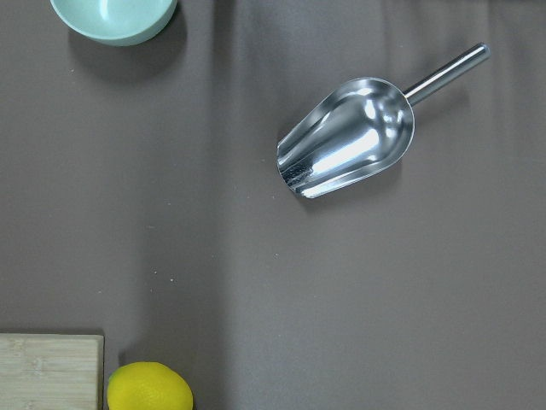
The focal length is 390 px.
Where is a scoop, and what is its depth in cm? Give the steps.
Location: (357, 132)
Edges: (356, 78), (409, 142)
Size in the image = sqrt((409 - 356)^2 + (142 - 78)^2) = 83 px
True size: about 8.8 cm
Depth = focal length * true size / size in the image = 390 * 8.8 / 83 = 41.3 cm
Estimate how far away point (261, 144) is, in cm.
44.2
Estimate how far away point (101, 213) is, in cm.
43.8
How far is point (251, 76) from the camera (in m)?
0.448
